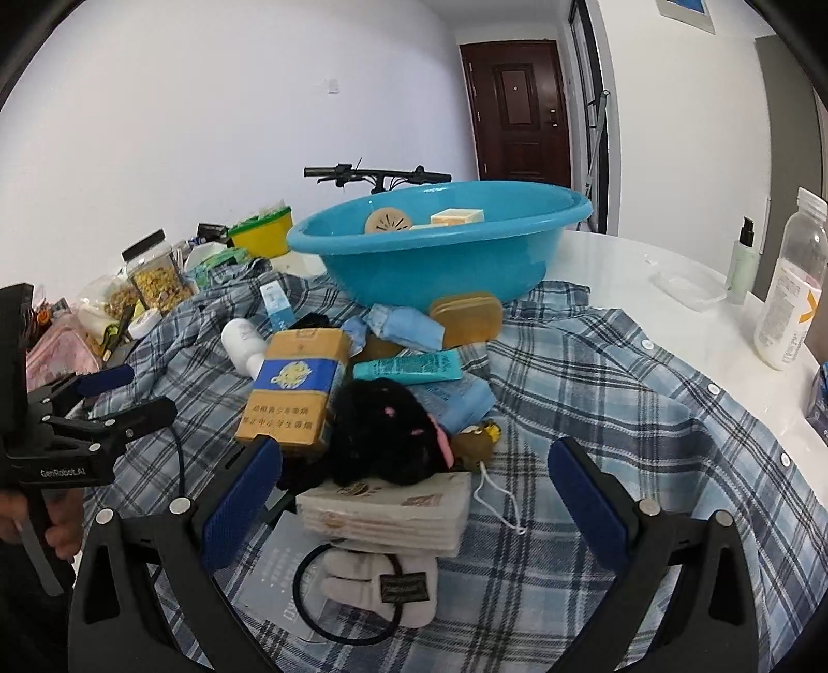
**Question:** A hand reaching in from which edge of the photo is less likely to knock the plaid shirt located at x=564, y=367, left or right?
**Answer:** Left.

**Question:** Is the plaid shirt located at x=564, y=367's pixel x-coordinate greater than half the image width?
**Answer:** Yes.

